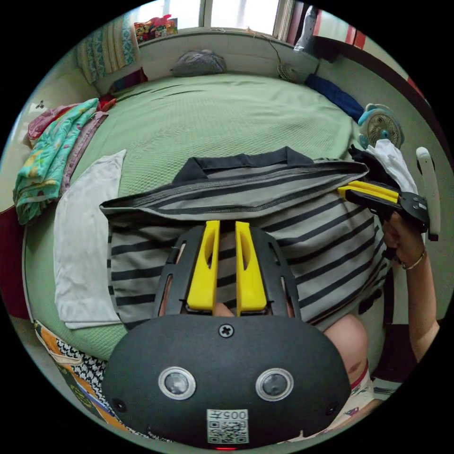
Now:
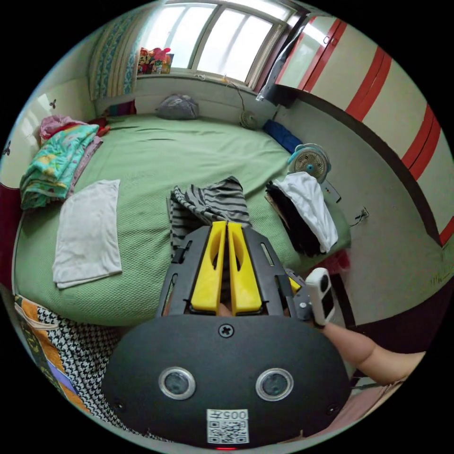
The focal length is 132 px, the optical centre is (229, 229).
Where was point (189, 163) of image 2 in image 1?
[235, 112]
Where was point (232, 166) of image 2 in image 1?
[296, 118]
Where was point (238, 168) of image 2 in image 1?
[306, 122]
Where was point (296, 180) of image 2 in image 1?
[392, 151]
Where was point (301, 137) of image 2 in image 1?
[354, 95]
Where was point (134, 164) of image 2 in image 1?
[147, 125]
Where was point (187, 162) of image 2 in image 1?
[231, 111]
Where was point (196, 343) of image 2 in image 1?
on the gripper
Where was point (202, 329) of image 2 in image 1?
on the gripper
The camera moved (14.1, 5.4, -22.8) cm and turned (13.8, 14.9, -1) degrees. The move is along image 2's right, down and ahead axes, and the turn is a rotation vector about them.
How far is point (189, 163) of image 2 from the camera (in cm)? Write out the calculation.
In image 1: (235, 112)
Lens distortion: too large to triangulate
Depth by eye ≈ 64.2 cm
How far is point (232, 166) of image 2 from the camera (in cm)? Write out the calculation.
In image 1: (296, 118)
Lens distortion: too large to triangulate
Depth by eye ≈ 73.7 cm
